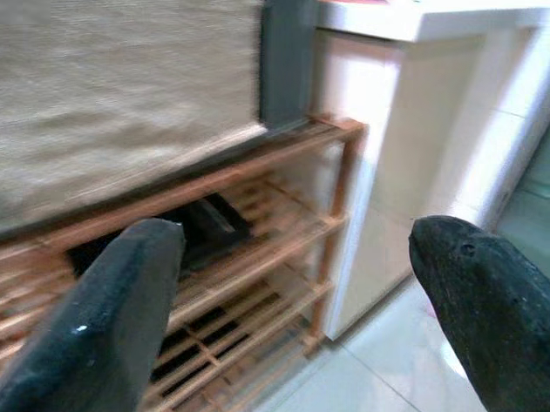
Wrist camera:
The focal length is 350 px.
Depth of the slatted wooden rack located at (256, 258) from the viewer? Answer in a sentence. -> The z-distance from the camera to the slatted wooden rack located at (256, 258) is 0.565 meters.
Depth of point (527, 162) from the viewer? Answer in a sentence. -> The z-distance from the camera to point (527, 162) is 0.950 meters.
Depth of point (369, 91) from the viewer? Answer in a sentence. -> The z-distance from the camera to point (369, 91) is 0.524 meters.
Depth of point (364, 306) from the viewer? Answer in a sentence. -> The z-distance from the camera to point (364, 306) is 0.880 meters.
